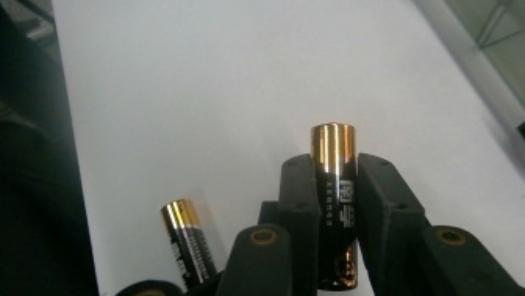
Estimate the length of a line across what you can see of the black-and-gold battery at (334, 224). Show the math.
Real size ≈ 5.0 cm
Opposite edges: (333, 122), (335, 290)
Size in the image = sqrt((335 - 333)^2 + (290 - 122)^2) = 168 px
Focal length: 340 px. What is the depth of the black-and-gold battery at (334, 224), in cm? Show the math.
Distance from the camera = focal length * real size / size in the image = 340 * 5.0 / 168 = 10.1 cm
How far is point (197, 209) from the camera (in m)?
0.160
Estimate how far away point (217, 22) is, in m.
0.191
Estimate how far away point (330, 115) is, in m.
0.167
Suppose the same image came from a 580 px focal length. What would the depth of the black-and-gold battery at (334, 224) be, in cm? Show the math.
Distance from the camera = focal length * real size / size in the image = 580 * 5.0 / 168 = 17.3 cm
